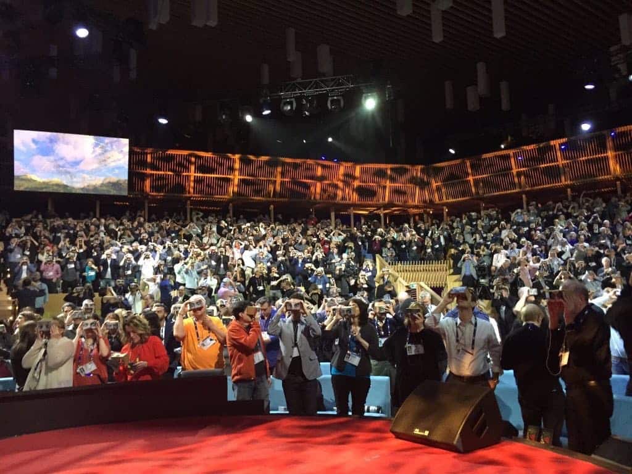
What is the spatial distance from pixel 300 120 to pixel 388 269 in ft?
28.5

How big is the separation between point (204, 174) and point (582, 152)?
13.7 metres

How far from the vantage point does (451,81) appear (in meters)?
16.2

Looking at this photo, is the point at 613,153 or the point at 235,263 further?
the point at 613,153

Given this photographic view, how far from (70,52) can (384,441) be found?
14288 mm

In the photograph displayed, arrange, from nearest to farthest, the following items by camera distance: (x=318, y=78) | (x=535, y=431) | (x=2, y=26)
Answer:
(x=535, y=431), (x=2, y=26), (x=318, y=78)

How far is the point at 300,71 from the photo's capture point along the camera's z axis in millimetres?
13664

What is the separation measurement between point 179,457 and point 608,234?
12.8 metres

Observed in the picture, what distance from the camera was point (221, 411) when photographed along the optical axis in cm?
363

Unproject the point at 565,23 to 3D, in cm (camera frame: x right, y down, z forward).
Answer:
(565, -484, 1259)

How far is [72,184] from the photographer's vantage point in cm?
1803

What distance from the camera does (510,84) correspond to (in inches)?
677

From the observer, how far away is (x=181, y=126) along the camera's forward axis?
19.8 metres

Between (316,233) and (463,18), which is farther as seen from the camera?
(316,233)

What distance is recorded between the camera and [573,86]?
18.3 meters

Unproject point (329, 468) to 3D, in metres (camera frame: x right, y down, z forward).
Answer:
(0.06, 1.01, 2.43)

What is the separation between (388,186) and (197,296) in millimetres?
19084

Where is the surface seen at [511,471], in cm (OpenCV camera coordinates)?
(80, 96, 227)

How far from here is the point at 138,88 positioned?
17.7 m

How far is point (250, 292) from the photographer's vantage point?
1257 centimetres

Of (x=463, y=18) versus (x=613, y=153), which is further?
(x=613, y=153)

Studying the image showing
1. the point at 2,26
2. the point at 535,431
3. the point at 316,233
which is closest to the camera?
the point at 535,431

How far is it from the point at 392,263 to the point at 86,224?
8920mm
